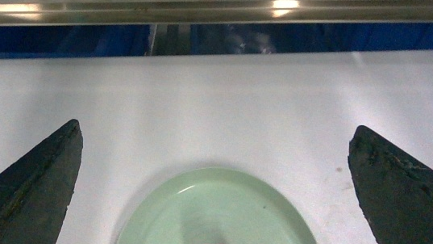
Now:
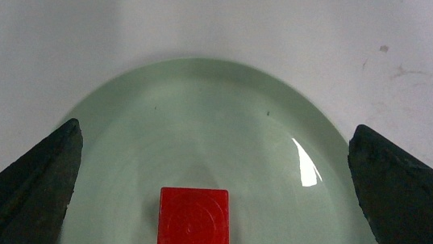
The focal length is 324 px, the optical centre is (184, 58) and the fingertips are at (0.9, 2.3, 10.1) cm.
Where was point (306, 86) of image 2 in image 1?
[288, 191]
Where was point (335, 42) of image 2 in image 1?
[307, 162]
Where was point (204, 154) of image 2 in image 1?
[224, 230]
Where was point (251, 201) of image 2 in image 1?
out of view
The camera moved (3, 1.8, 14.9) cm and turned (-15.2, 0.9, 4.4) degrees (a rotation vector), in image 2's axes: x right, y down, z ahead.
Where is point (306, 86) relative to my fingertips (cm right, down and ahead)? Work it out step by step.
Match in image 1: (288, 191)
Lens distortion: small
With the camera's turn undone = (288, 191) rotated by (15.2, -0.9, -4.4) degrees = (282, 91)
Shift in x = 282 - 306 = -24 px
Pixels from centre = 282 - 184 = 98 px
Depth = (focal length * move right - pixels from centre * move ahead) / shift = (324 * 3 - 98 * 14.9) / (-24) = (972 - 1460.2) / (-24) = -488.2 / (-24) = 20.3 cm
Right of the camera = (x - centre x) * depth / focal length = (306 - 184) * 20.3 / 324 = 7.6 cm
Down from the camera = (y - centre y) * depth / focal length = (86 - 58) * 20.3 / 324 = 1.8 cm
Offset = (right, down, depth) - fingertips = (7.6, 1.8, 20.3) - (0.9, 2.3, 10.1) = (6.7, -0.5, 10.2) cm
Between the fingers? no
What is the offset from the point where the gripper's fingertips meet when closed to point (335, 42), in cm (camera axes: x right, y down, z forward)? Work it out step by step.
Match in image 1: (307, 162)
Lens distortion: small
With the camera's turn undone = (307, 162) rotated by (15.2, -0.9, -4.4) degrees = (300, 64)
Shift in x = 300 - 335 = -35 px
Pixels from centre = 300 - 184 = 116 px
Depth = (focal length * move right - pixels from centre * move ahead) / shift = (324 * 3 - 116 * 14.9) / (-35) = (972 - 1728.4) / (-35) = -756.4 / (-35) = 21.6 cm
Right of the camera = (x - centre x) * depth / focal length = (335 - 184) * 21.6 / 324 = 10.1 cm
Down from the camera = (y - centre y) * depth / focal length = (42 - 58) * 21.6 / 324 = -1.1 cm
Offset = (right, down, depth) - fingertips = (10.1, -1.1, 21.6) - (0.9, 2.3, 10.1) = (9.2, -3.4, 11.5) cm
Between the fingers? no
